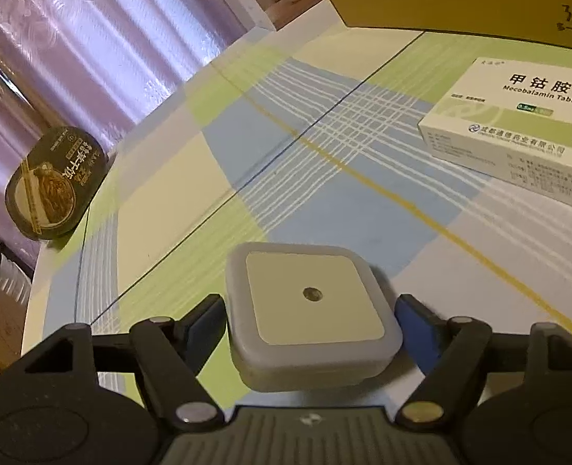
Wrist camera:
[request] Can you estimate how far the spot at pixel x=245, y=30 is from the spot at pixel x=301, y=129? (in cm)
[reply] ~131.1 cm.
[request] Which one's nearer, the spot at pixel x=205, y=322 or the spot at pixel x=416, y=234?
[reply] The spot at pixel x=205, y=322.
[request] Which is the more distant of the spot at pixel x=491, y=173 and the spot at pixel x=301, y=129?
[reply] The spot at pixel x=301, y=129.
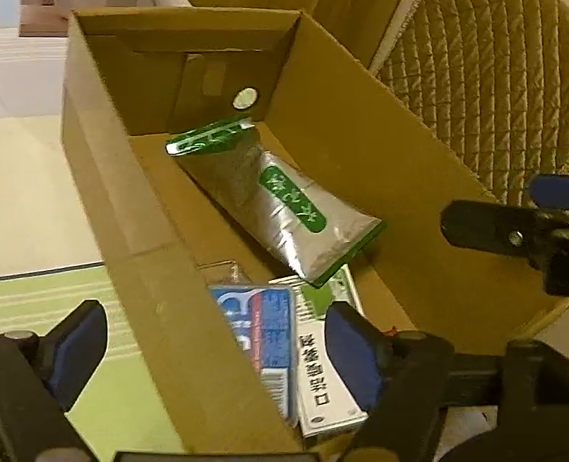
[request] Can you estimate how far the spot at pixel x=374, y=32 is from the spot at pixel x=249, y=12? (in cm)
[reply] ~64.6 cm.
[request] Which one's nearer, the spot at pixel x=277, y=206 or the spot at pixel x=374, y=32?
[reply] The spot at pixel x=277, y=206.
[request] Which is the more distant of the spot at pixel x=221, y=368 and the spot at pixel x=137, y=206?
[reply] The spot at pixel x=137, y=206.
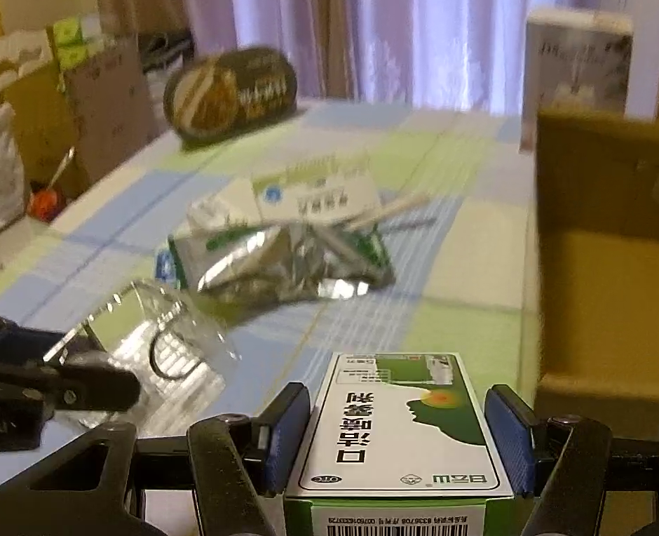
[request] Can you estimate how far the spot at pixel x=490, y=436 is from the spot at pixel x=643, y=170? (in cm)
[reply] ~42.3 cm.
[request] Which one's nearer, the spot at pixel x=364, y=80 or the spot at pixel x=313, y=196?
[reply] The spot at pixel x=313, y=196.
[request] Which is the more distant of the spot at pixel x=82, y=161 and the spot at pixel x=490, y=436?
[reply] The spot at pixel x=82, y=161.
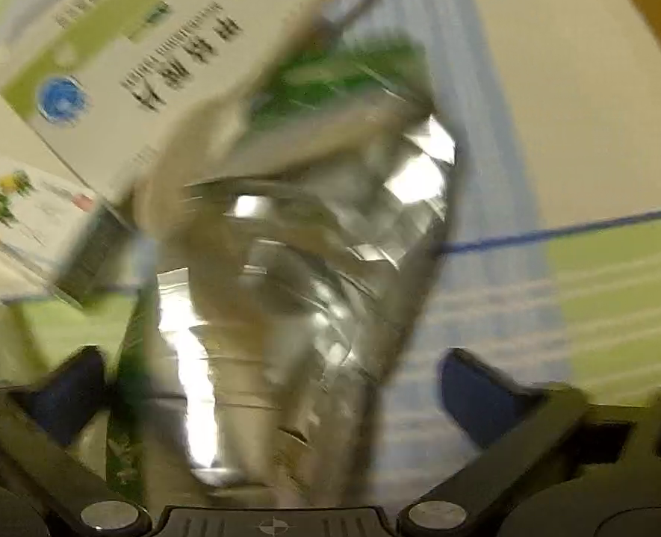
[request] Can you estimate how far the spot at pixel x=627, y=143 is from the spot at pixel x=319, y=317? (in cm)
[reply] ~14.1 cm.
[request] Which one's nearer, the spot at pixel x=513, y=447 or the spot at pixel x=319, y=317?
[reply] The spot at pixel x=513, y=447.
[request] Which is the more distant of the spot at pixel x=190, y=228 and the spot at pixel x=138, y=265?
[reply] The spot at pixel x=138, y=265.
